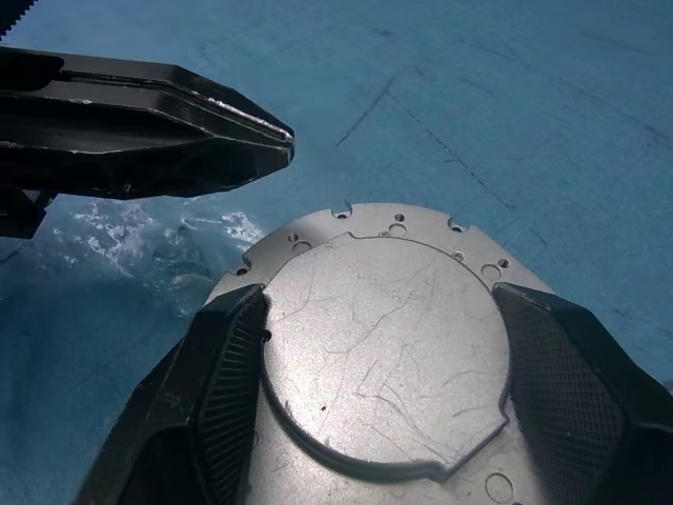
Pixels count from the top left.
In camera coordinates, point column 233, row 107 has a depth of 96 mm.
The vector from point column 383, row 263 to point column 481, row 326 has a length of 27 mm.
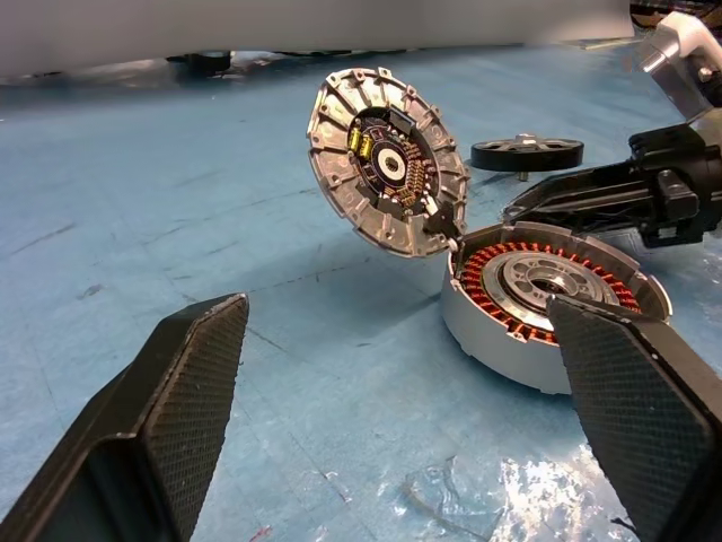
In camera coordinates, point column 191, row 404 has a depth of 73 mm.
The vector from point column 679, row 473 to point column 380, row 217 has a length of 140 mm.
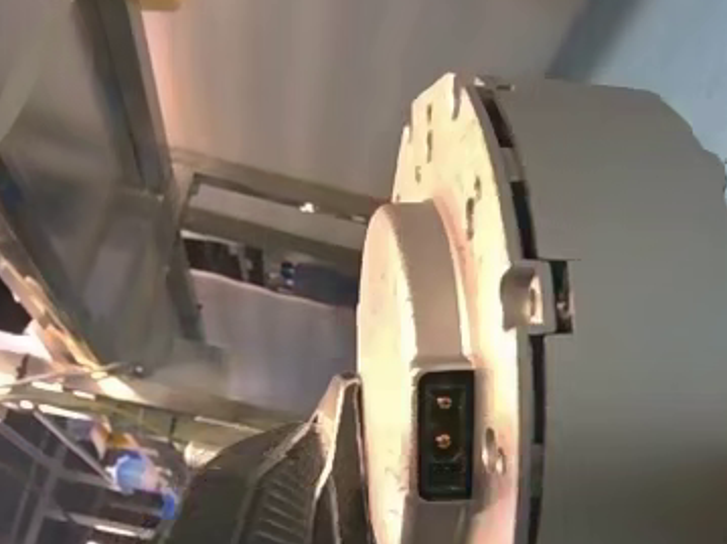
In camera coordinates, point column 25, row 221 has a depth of 657 mm.
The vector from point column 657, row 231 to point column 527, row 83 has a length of 27 mm.
